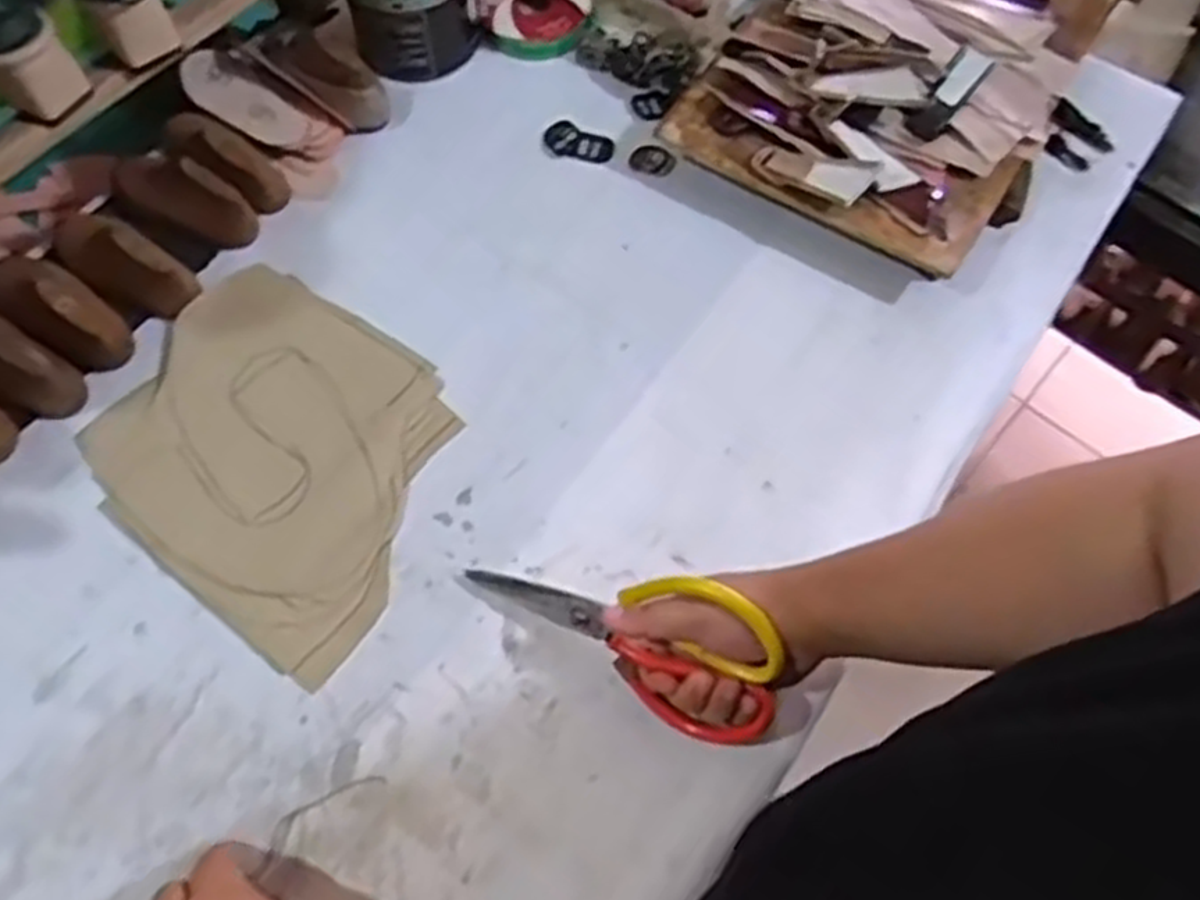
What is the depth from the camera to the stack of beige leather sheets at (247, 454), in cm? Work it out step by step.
Edge pixels: (105, 408), (371, 630)
Actual span parallel to the image plane ~ 24.5 cm
Apparent span = sqrt((371 - 105)**2 + (630 - 408)**2) = 346 px
Focal length ~ 1030 px
Depth = focal length * actual span / apparent span = 1030 * 24.5 / 346 = 72.9 cm
